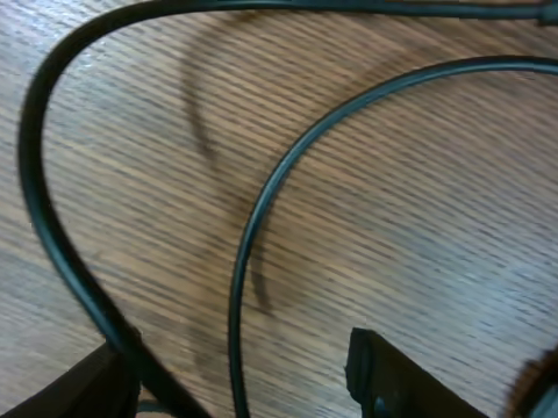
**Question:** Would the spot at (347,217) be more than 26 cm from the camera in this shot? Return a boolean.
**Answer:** false

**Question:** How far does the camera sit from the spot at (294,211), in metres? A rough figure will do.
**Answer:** approx. 0.11 m

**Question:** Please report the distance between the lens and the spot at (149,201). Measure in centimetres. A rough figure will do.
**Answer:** approx. 11 cm

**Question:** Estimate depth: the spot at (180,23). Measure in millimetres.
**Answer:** approx. 97 mm

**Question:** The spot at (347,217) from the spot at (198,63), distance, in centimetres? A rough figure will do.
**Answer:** approx. 6 cm

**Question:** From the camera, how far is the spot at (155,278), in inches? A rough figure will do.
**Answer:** approx. 4 in

